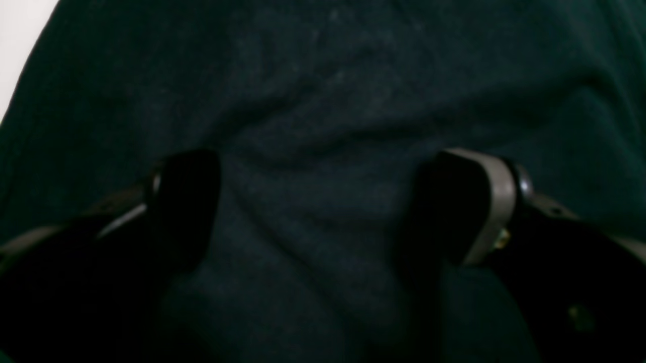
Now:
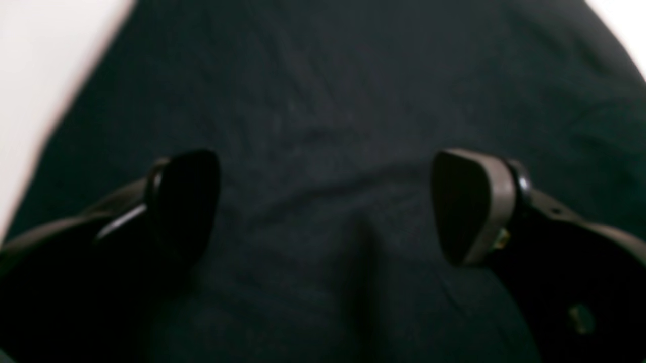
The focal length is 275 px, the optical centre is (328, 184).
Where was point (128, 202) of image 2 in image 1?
on the gripper
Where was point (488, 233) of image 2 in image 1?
on the gripper
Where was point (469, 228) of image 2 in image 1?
on the gripper
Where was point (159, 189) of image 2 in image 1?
on the gripper
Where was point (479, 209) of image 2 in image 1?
on the gripper
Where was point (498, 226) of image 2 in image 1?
on the gripper
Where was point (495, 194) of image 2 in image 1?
on the gripper
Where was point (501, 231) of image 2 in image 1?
on the gripper
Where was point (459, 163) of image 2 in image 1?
on the gripper
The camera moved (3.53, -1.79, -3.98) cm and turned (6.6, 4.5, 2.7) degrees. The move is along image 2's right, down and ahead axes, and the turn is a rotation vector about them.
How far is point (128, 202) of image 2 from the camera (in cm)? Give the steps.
Match in image 1: it moves with the camera, so can't triangulate
Estimated depth ≈ 6.5 cm
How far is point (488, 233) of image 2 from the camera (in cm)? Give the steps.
Match in image 1: it moves with the camera, so can't triangulate
Estimated depth ≈ 6.7 cm
